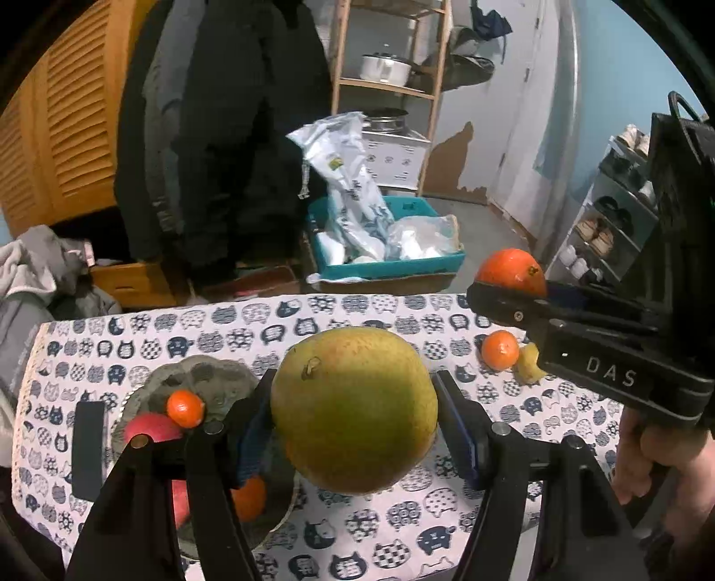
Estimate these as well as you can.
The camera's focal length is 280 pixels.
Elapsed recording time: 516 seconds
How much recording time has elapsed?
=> The elapsed recording time is 516 seconds.
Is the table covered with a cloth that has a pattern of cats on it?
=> Yes, it is.
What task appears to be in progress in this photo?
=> A gripper appears to be picking up or moving a large round fruit above a table.
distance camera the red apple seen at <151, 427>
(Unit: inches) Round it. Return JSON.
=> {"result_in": 9}
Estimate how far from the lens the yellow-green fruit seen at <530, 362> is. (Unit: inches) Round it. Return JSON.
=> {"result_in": 14}
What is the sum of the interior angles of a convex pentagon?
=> The interior angles of a convex pentagon sum to 540 degrees.
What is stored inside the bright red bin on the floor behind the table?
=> The bin is teal, not red; it holds plastic bags.
